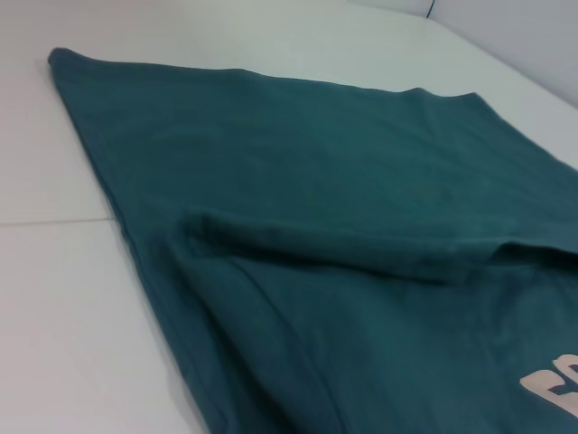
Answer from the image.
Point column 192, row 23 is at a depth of 646 millimeters.
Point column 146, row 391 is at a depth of 237 millimeters.
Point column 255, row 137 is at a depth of 455 millimeters.
